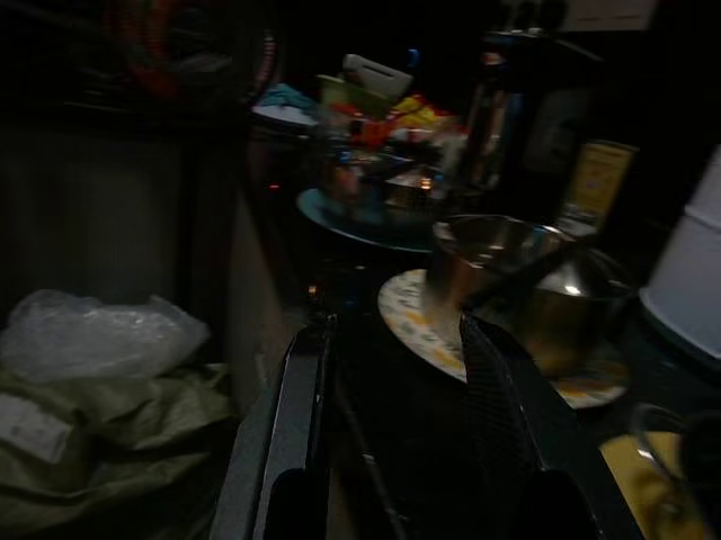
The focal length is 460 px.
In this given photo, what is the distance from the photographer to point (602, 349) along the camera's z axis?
1.157 feet

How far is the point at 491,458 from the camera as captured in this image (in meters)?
0.08

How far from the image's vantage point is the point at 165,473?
27.27 inches

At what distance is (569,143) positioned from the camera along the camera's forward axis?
0.67 m

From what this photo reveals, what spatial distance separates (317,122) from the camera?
0.95 meters

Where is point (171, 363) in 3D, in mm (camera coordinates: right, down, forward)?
(-337, 182, 810)

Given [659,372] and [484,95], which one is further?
[484,95]

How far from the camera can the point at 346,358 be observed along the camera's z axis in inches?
11.67

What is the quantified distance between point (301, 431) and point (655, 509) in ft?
0.68

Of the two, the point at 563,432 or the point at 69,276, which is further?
the point at 69,276

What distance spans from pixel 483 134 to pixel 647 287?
30.8 centimetres

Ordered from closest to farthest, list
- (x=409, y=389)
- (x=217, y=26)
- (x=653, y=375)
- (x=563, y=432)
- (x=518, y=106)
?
(x=563, y=432), (x=409, y=389), (x=653, y=375), (x=518, y=106), (x=217, y=26)

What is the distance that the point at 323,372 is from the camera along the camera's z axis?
3.26 inches

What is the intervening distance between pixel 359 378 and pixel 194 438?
55.9cm

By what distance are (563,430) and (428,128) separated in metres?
0.92

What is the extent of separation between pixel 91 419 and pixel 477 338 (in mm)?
759

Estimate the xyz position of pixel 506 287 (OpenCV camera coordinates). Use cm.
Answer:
(9.0, 1.6, 28.5)

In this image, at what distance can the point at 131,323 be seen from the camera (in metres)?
0.82

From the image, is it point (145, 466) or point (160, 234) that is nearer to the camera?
point (145, 466)

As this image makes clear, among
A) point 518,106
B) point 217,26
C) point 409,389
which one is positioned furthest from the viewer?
point 217,26

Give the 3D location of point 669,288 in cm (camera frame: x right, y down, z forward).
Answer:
(28.8, 2.6, 42.7)

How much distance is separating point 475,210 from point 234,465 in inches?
25.77

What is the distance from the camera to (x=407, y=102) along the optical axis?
3.414 ft
